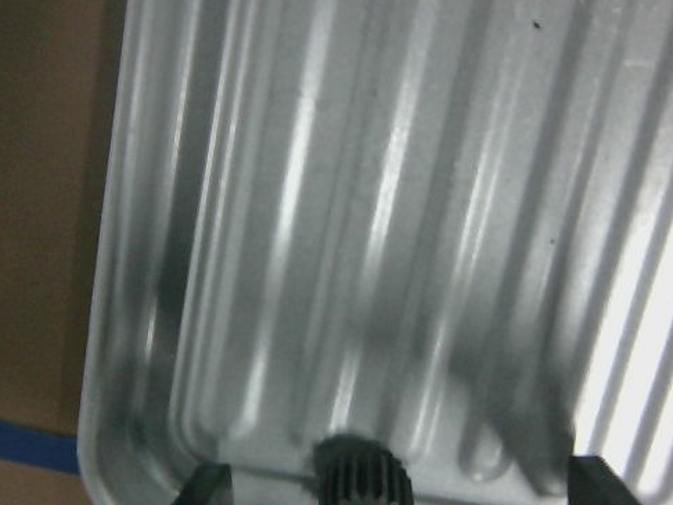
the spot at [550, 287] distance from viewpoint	142 millimetres
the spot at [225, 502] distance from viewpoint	141 millimetres
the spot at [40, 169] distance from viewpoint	138 millimetres
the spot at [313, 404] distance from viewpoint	149 millimetres
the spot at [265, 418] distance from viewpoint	149 millimetres
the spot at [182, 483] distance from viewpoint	151 millimetres
